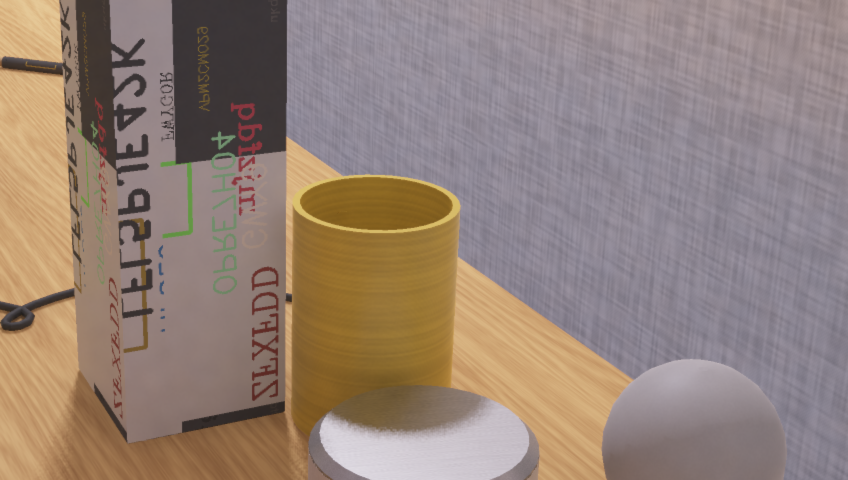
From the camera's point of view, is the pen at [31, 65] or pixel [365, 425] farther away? I'd go with the pen at [31, 65].
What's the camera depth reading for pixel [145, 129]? Estimated at 54.7 centimetres.
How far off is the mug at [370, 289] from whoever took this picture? It's roughly 56.8 centimetres from the lens.
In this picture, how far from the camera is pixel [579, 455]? I'd say 59.8 centimetres.
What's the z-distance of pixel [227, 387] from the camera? Looks like 60.3 centimetres.
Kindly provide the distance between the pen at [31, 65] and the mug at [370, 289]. Approximately 60.9 centimetres.
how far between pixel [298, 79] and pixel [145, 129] It's about 95.7 centimetres.
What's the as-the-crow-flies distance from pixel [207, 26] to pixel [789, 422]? About 51.4 centimetres.
